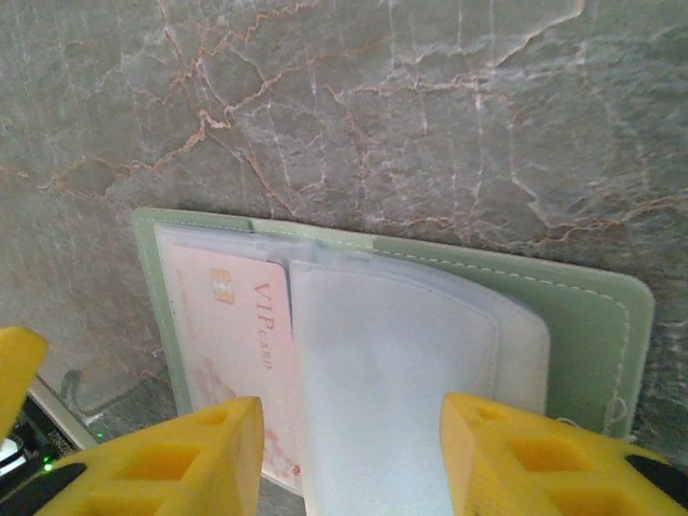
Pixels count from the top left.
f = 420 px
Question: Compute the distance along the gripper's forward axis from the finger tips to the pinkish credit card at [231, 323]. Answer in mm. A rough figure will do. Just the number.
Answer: 47

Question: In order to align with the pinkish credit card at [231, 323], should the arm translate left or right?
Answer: left

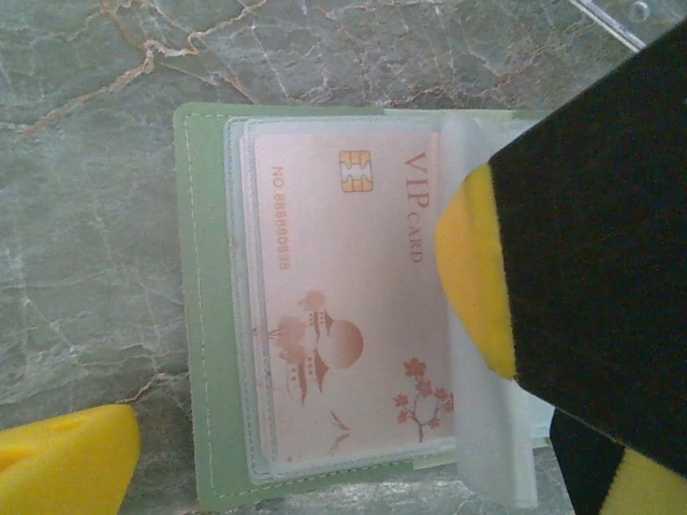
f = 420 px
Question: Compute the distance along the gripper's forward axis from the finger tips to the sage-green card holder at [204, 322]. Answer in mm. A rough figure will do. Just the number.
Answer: 19

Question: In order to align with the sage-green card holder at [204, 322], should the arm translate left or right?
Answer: left

